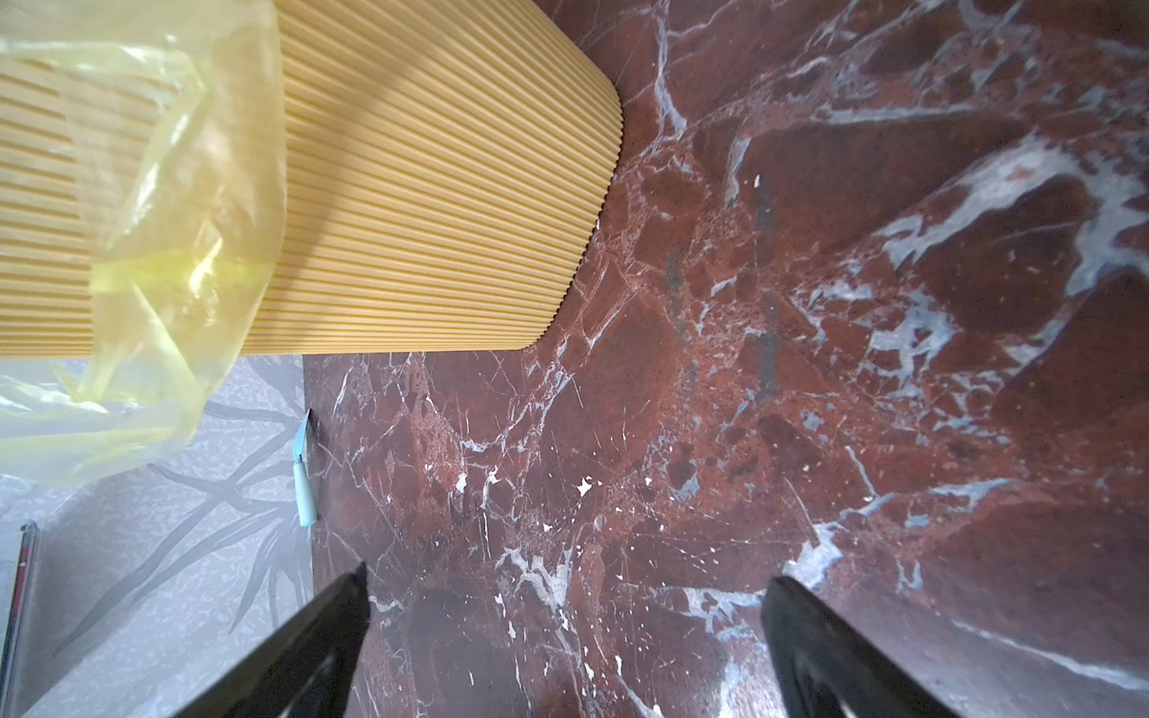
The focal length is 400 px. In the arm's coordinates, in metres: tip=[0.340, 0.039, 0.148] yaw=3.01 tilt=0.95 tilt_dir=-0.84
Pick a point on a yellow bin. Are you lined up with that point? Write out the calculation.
Yellow bin: pixel (435, 186)
Spot straight below the gripper: (768, 496)
Error right in the picture ~ -0.099 m
Error up in the picture ~ 0.135 m
Picture right, in the arm's axes = (cos(yaw), sin(yaw)) = (cos(3.01), sin(3.01)) = (-0.991, 0.131)
Picture up, in the arm's axes = (-sin(yaw), cos(yaw)) = (-0.131, -0.991)
Move = error right * picture right + error up * picture up = -0.099 * (-0.991, 0.131) + 0.135 * (-0.131, -0.991) = (0.080, -0.147) m
Target = tip + move = (0.340, 0.039) + (0.080, -0.147) = (0.420, -0.108) m
Distance to move = sqrt(0.080**2 + (-0.147)**2) = 0.167 m
Lined up (within 0.02 m)? 0.167 >= 0.02, so no
